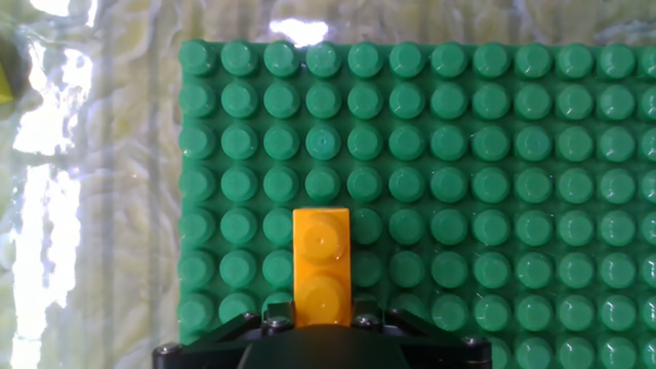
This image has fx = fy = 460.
The point at (162,93) appears at a camera distance of 41 centimetres.
The camera is separated from the point at (181,17) by 41 centimetres.
The range from the camera to the point at (4,150) is 40 centimetres.
The point at (288,88) lies at roughly 34 centimetres from the camera.
The segment joining the point at (624,198) and the point at (288,88) has a length of 26 centimetres.
The estimated depth of the point at (624,198) from the camera is 35 centimetres.
The distance separating the point at (4,150) and the point at (181,17) is roughly 19 centimetres.
